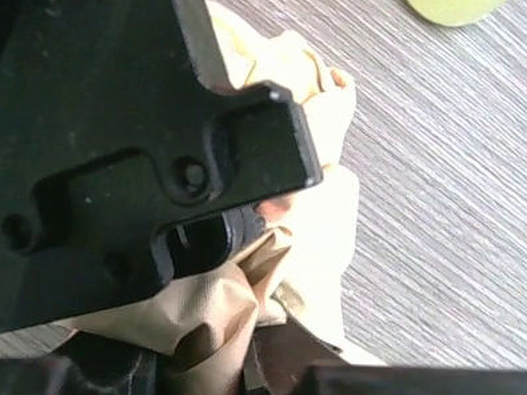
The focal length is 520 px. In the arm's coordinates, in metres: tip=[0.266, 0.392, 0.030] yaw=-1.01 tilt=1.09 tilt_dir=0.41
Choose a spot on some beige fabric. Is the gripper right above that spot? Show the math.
Beige fabric: at (202, 319)
Going straight down, the gripper lands at: (204, 271)
Gap right in the image ≈ -0.017 m
Gap up in the image ≈ -0.012 m
Image right, in the arm's axes = (cos(yaw), sin(yaw)) = (cos(-1.01), sin(-1.01)) = (0.532, -0.847)
Image up, in the arm's axes = (-sin(yaw), cos(yaw)) = (0.847, 0.532)
Move = gap right × image right + gap up × image up = -0.017 × (0.532, -0.847) + (-0.012) × (0.847, 0.532) = (-0.019, 0.008) m
Target = tip + move = (0.266, 0.392) + (-0.019, 0.008) = (0.247, 0.400) m
Distance to move = √((-0.019)² + 0.008²) = 0.021 m
Lined up (within 0.02 m)? 0.021 ≥ 0.02, so no
